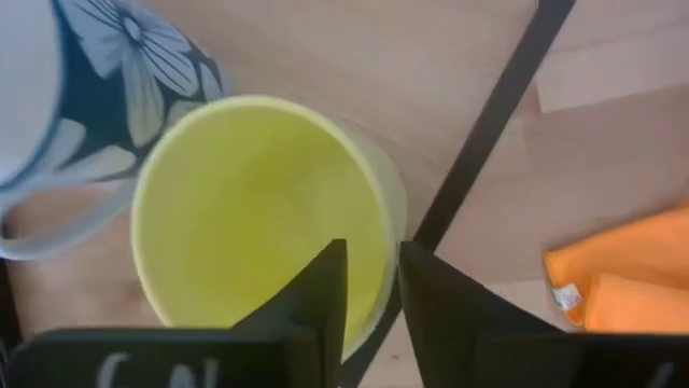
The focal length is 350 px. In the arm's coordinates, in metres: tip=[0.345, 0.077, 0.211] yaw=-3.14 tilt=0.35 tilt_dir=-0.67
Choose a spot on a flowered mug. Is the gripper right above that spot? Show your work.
Flowered mug: at (106, 74)
Where the gripper would land: (422, 180)
Offset right in the picture ≈ -0.085 m
Offset up in the picture ≈ 0.055 m
Picture right, in the arm's axes = (cos(yaw), sin(yaw)) = (cos(-3.14), sin(-3.14)) = (-1.000, -0.002)
Picture up, in the arm's axes = (-sin(yaw), cos(yaw)) = (0.002, -1.000)
Move = offset right × picture right + offset up × picture up = -0.085 × (-1.000, -0.002) + 0.055 × (0.002, -1.000) = (0.085, -0.055) m
Goal = tip + move = (0.345, 0.077) + (0.085, -0.055) = (0.430, 0.022) m
Length of the move = √(0.085² + (-0.055)²) = 0.101 m
Lined up (within 0.02 m)? 0.101 ≥ 0.02, so no
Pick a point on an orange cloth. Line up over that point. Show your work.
Orange cloth: at (640, 251)
Where the gripper would land: (422, 180)
Offset right in the picture ≈ 0.171 m
Offset up in the picture ≈ -0.050 m
Picture right, in the arm's axes = (cos(yaw), sin(yaw)) = (cos(-3.14), sin(-3.14)) = (-1.000, -0.002)
Picture up, in the arm's axes = (-sin(yaw), cos(yaw)) = (0.002, -1.000)
Move = offset right × picture right + offset up × picture up = 0.171 × (-1.000, -0.002) + (-0.050) × (0.002, -1.000) = (-0.171, 0.050) m
Goal = tip + move = (0.345, 0.077) + (-0.171, 0.050) = (0.174, 0.127) m
Length of the move = √((-0.171)² + 0.050²) = 0.178 m
Lined up to begin with (within 0.02 m)? 0.178 ≥ 0.02, so no
